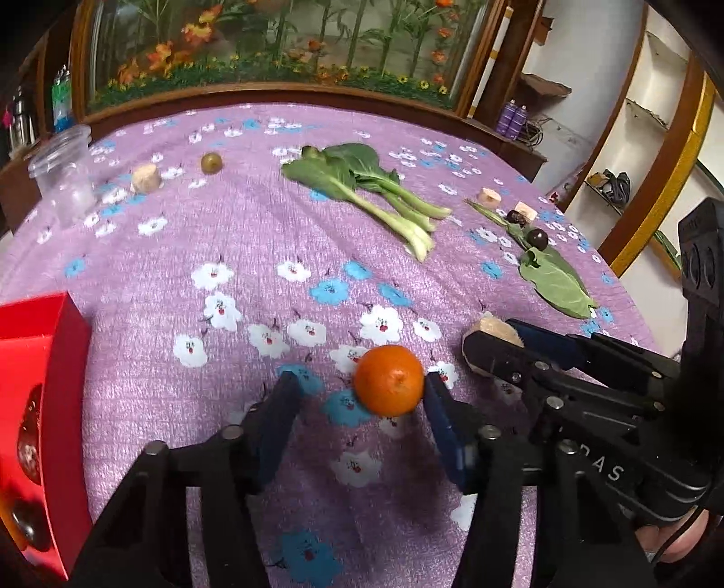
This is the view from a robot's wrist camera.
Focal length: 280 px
> Range to the spot at (181, 445)?
[A] 15.0 centimeters
[B] 9.2 centimeters
B
> What distance separates the spot at (278, 239) from the camera?
[A] 18.6 centimeters
[B] 8.8 centimeters
A
> Who's farther from the camera here, the spot at (270, 288) or the spot at (363, 413)?
[A] the spot at (363, 413)
[B] the spot at (270, 288)
B
> Compared with the spot at (536, 118), is the spot at (372, 285) closer to the camera?
[A] Yes
[B] No
A
> How far is the spot at (281, 516) from where the picture was taken?
[A] 1.8 centimeters
[B] 4.0 centimeters
[C] 8.6 centimeters
[D] 18.5 centimeters
C
> How far off is the spot at (181, 445) from the spot at (278, 239)?
[A] 14.4 centimeters
[B] 28.0 centimeters
A
